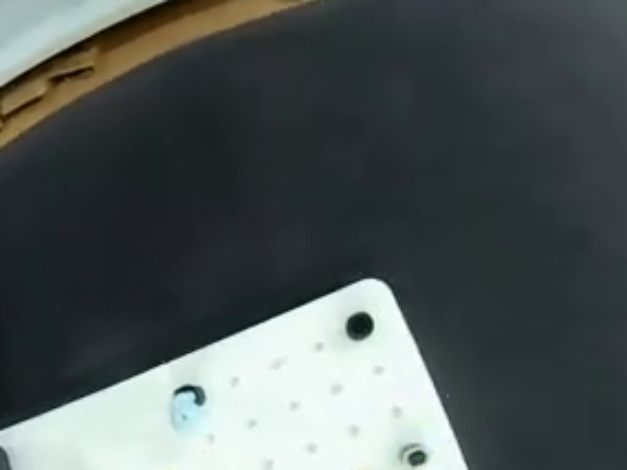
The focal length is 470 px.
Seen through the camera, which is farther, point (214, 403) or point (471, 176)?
point (471, 176)

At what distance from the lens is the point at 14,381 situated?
0.204 metres

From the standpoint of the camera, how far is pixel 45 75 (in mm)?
1211

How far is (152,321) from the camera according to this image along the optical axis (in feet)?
0.697

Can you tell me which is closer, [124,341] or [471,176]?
[124,341]

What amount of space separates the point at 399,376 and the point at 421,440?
30mm

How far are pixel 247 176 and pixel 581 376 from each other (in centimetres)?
19.5

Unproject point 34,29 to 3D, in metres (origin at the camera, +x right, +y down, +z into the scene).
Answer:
(-0.830, -0.680, 1.153)

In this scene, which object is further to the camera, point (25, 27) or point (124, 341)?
point (25, 27)

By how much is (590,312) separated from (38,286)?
0.291 metres

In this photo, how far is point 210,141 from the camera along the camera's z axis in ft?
0.808

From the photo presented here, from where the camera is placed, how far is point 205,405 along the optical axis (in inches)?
7.58

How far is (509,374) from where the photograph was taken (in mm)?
195

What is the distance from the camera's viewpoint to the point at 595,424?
183 millimetres

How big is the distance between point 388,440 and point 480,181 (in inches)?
5.35

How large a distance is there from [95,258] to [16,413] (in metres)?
0.097

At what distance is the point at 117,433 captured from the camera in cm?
18.9

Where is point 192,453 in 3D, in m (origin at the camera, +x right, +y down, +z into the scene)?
(-0.053, 0.096, 0.185)

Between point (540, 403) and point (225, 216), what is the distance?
177 millimetres

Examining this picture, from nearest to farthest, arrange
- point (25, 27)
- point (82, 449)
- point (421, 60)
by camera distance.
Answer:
point (82, 449) → point (421, 60) → point (25, 27)

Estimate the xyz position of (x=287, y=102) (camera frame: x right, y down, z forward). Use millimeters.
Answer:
(-14, -75, 252)

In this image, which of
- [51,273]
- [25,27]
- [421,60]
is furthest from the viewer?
[25,27]

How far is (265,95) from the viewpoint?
255 millimetres
